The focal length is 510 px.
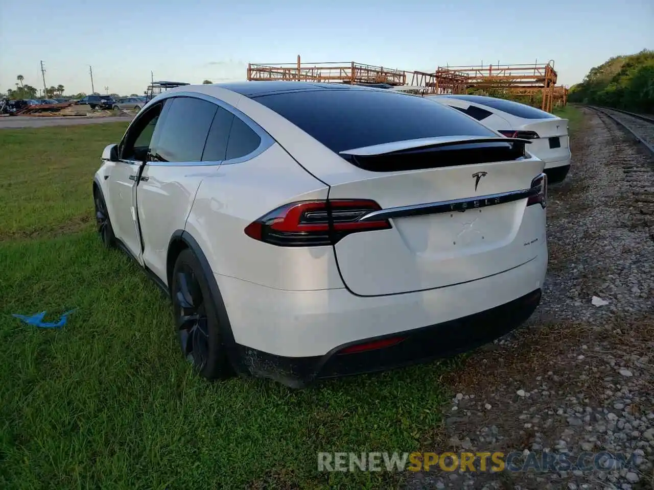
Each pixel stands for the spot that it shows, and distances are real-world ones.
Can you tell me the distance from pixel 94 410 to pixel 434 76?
27.4m

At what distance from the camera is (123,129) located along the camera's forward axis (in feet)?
80.6

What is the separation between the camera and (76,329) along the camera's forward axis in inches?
139

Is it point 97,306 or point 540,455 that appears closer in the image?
point 540,455

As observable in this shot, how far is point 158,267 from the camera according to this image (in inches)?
136

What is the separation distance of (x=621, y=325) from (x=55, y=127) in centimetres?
2646

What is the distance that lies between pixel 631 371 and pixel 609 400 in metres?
0.36

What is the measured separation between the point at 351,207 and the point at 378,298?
0.40 m

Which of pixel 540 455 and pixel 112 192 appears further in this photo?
pixel 112 192

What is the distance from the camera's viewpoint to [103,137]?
68.4 feet

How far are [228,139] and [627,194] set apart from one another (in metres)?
6.69

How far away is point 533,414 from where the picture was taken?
2.50m

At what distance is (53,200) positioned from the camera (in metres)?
8.14

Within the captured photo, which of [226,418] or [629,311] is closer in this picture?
[226,418]

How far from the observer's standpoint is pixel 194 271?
8.74 ft

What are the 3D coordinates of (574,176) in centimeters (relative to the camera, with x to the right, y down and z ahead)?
(457, -126, 949)

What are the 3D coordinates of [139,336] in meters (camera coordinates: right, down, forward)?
(-1.23, 0.60, 3.37)

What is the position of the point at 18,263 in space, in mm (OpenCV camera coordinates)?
(-2968, 179, 4938)

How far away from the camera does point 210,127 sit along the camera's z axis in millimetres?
3047

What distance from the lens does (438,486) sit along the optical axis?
208 cm

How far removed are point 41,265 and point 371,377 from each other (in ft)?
11.8

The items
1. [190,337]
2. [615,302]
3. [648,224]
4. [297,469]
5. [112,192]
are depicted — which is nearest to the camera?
[297,469]

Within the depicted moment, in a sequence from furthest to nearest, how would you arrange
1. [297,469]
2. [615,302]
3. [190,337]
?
[615,302] > [190,337] > [297,469]
